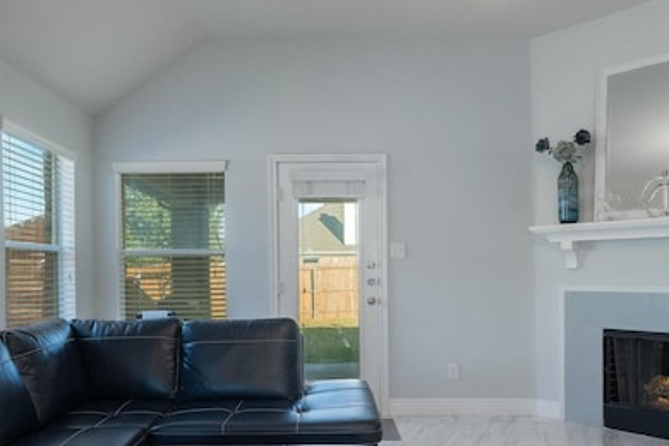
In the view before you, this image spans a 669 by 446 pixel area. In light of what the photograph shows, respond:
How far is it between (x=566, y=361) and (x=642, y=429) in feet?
1.99

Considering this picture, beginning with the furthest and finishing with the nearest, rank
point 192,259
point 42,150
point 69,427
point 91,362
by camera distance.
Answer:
point 192,259 → point 42,150 → point 91,362 → point 69,427

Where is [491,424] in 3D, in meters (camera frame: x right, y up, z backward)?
(1.10, -1.42, -3.51)

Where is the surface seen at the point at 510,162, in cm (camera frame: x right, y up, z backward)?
(130, 44, -389)

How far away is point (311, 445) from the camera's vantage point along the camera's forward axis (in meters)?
2.16

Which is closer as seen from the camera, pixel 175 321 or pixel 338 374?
pixel 175 321

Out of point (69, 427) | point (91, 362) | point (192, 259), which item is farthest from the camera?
point (192, 259)

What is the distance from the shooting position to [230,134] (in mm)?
3940

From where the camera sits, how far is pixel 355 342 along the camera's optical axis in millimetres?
3839

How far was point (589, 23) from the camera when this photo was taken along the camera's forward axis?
3.69 m

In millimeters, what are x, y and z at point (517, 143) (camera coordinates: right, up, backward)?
(1353, 578, -3898)

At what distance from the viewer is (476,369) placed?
379cm

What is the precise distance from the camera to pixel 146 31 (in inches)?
136

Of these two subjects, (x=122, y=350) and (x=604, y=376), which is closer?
(x=122, y=350)

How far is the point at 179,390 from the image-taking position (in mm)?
2796

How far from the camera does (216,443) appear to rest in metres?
2.26

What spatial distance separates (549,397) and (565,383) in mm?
180

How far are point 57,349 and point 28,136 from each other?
132cm

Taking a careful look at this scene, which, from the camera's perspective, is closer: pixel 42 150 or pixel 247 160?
pixel 42 150

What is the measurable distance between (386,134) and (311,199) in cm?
75

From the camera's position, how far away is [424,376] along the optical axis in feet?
12.5

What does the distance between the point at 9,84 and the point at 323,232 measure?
2.16m

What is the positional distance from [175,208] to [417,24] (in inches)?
87.0
